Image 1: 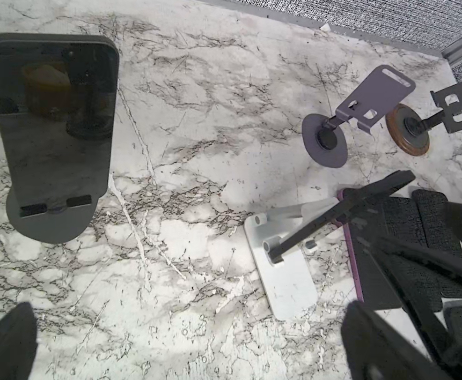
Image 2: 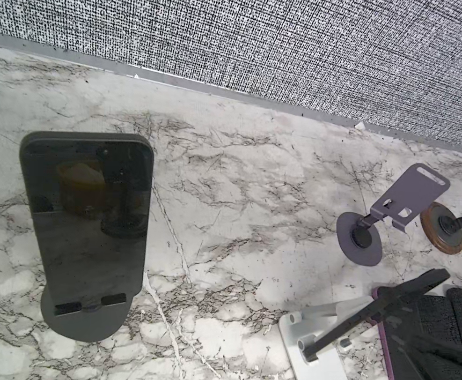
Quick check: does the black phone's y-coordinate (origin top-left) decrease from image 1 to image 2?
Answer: no
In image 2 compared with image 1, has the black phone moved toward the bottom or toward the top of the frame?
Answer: toward the bottom
